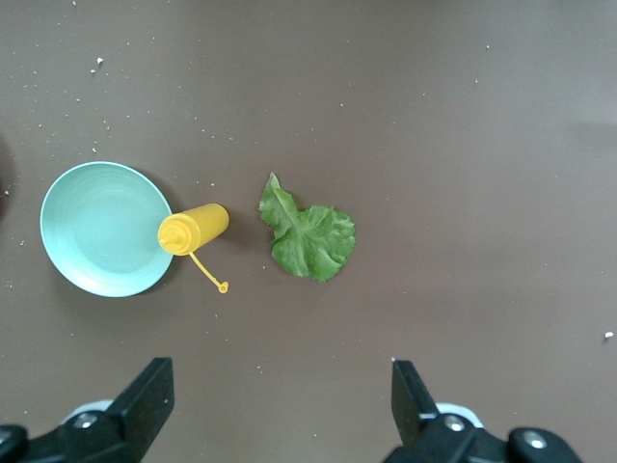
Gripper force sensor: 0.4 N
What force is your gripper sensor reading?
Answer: 0.4 N
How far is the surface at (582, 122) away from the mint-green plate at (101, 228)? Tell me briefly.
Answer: My estimate is 70.9 cm.
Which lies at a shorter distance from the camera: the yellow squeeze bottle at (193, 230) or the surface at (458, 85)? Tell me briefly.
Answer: It looks like the yellow squeeze bottle at (193, 230) is nearer.
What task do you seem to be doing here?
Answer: I seem to be getting ready to pick up or arrange food-related items on a table.
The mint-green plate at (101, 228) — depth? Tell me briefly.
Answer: I'd say 55.5 cm.
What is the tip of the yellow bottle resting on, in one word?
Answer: Plate
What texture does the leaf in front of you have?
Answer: It has a ruffled surface with pale branching veins.
